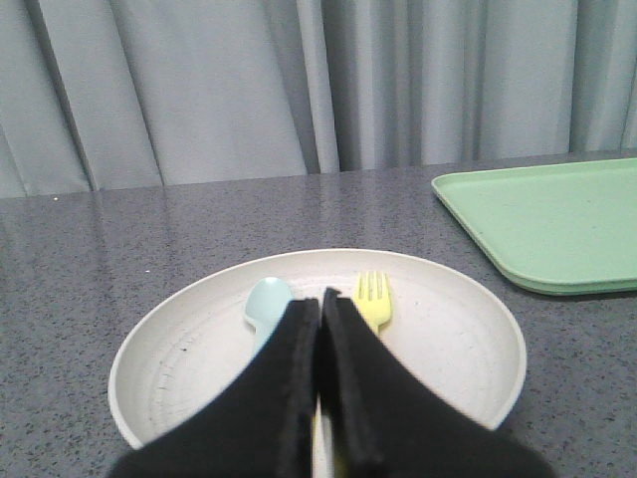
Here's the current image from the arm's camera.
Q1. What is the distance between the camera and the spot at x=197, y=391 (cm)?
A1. It's 25.5 cm away.

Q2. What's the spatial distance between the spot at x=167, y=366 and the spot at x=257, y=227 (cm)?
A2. That's roughly 22.7 cm.

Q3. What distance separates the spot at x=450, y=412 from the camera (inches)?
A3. 2.8 in or so.

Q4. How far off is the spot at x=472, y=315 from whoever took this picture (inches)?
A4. 10.8 in.

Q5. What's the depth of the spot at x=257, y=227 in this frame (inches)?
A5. Roughly 18.9 in.

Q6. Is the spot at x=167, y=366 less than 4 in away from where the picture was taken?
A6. Nope.

